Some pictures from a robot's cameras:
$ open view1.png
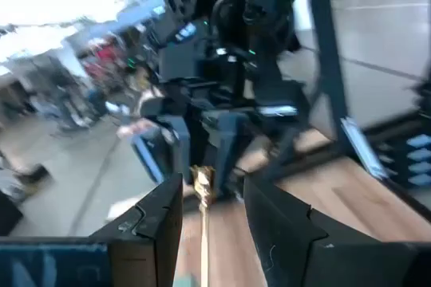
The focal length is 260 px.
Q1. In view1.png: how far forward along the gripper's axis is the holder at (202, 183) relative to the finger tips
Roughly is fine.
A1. 0.13 m.

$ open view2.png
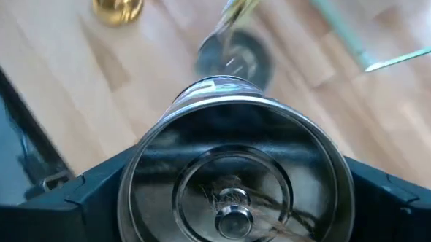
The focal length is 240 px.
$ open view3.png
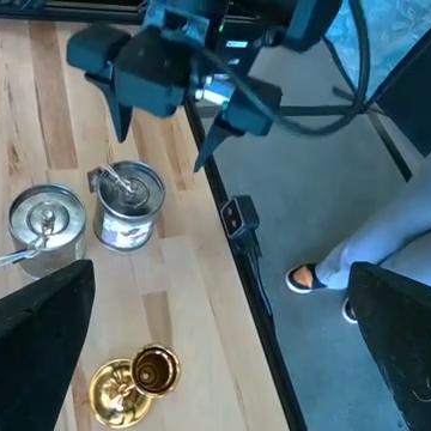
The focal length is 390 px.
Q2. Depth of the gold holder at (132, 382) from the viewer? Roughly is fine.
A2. 0.42 m.

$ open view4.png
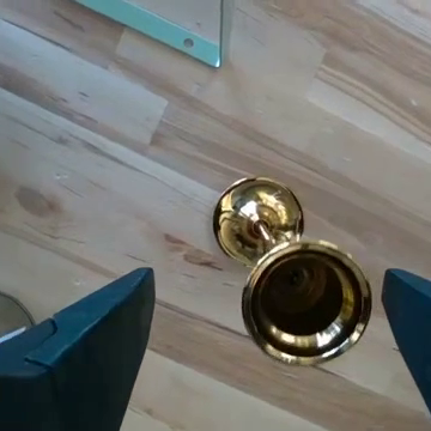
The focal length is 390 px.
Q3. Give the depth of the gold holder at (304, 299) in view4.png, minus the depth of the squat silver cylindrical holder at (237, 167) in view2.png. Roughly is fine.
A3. 0.03 m.

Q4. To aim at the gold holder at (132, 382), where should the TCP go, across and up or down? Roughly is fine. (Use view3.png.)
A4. Left 0.07 m / down 0.25 m.

